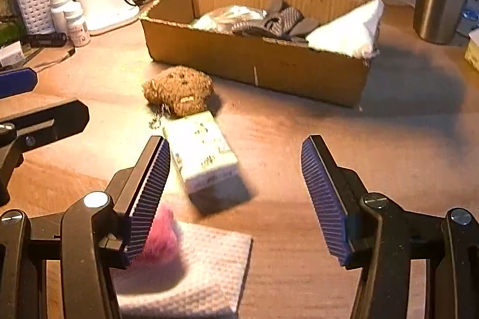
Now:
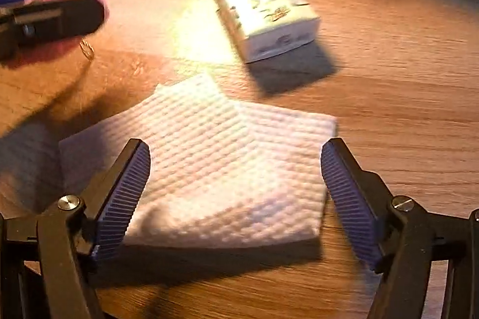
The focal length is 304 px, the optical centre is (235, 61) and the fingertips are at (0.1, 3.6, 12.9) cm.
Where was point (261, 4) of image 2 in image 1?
[197, 152]
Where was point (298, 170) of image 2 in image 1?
[223, 271]
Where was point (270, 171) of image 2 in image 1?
[204, 272]
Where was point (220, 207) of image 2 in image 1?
[172, 292]
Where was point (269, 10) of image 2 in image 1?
[202, 157]
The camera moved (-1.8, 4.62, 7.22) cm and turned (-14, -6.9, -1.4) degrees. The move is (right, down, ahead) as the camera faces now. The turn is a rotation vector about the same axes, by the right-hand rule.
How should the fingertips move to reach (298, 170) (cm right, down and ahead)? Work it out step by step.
Match in image 1: (223, 271)
Lens distortion: too large to triangulate
Estimated depth: about 12.9 cm
Right of the camera: about 2.9 cm
Down from the camera: about 4.9 cm
From the fingertips = (right, down, depth) - fingertips = (2.9, 4.9, 12.9) - (0.1, 3.6, 12.9) = (2.8, 1.3, 0.0) cm
Between the fingers? maybe
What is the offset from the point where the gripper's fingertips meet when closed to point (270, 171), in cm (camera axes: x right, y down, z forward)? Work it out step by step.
Match in image 1: (204, 272)
Lens distortion: too large to triangulate
Estimated depth: about 12.6 cm
Right of the camera: about 1.5 cm
Down from the camera: about 4.8 cm
From the fingertips = (right, down, depth) - fingertips = (1.5, 4.8, 12.6) - (0.1, 3.6, 12.9) = (1.4, 1.2, -0.3) cm
Between the fingers? maybe
